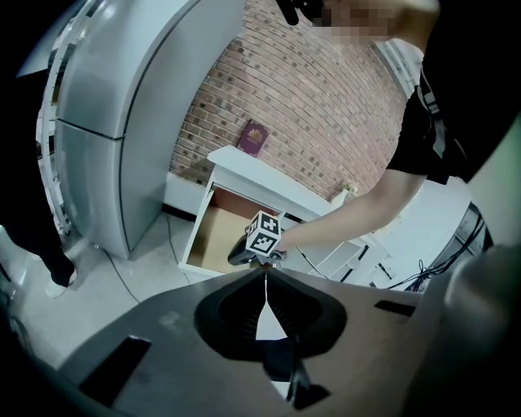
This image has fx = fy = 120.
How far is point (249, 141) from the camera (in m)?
0.777
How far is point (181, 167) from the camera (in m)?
0.814
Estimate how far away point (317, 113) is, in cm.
76.9
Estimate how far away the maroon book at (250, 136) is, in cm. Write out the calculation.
Actual size ≈ 16.0 cm
Endpoints: (241, 132), (263, 143)
Size in pixels = √((263 − 241)² + (143 − 132)²) = 25 px
Depth = focal length × actual size ÷ size in pixels = 120 × 16.0 ÷ 25 = 76.8 cm
